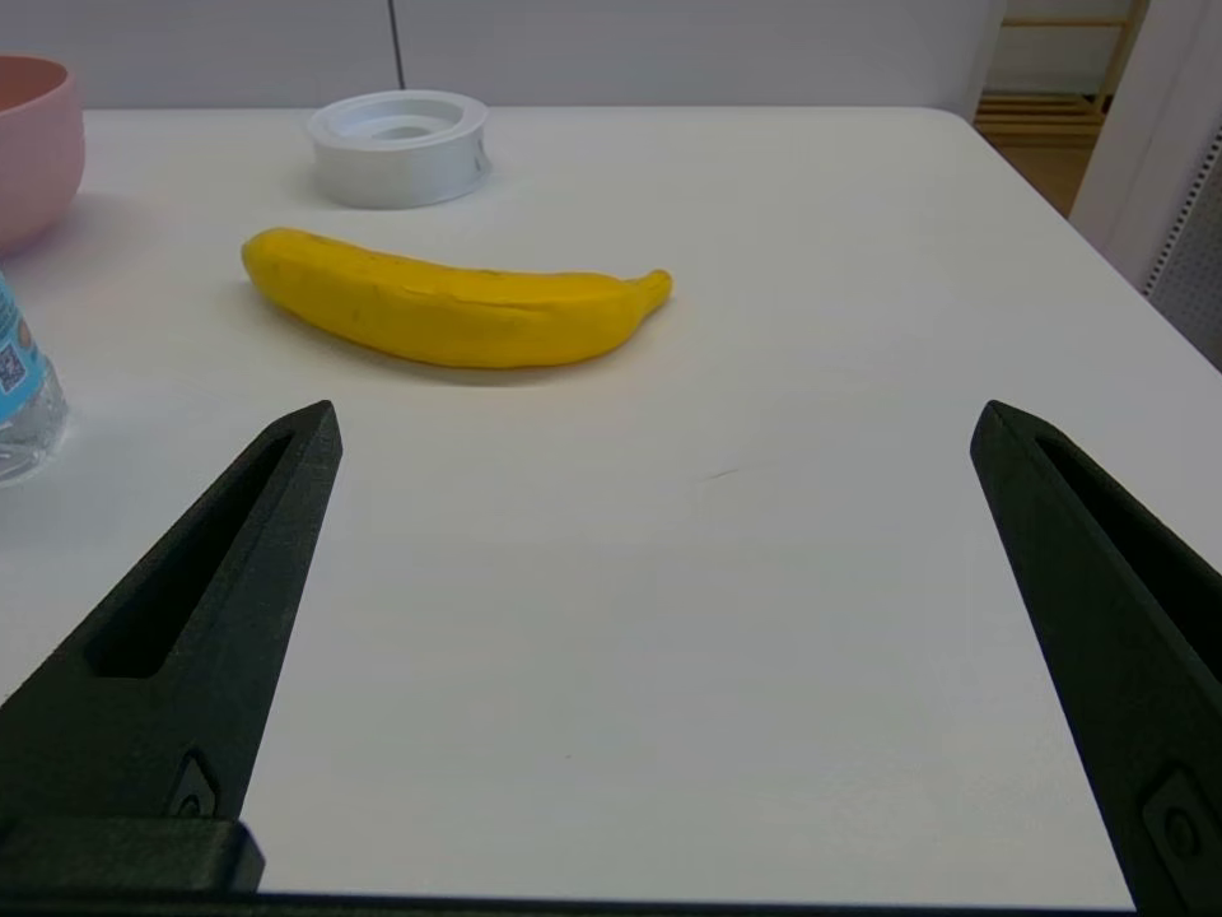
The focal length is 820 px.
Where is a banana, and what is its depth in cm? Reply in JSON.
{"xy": [453, 316], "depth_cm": 34.0}
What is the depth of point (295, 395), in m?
0.356
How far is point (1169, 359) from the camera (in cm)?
37.0
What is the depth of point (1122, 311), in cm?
40.1
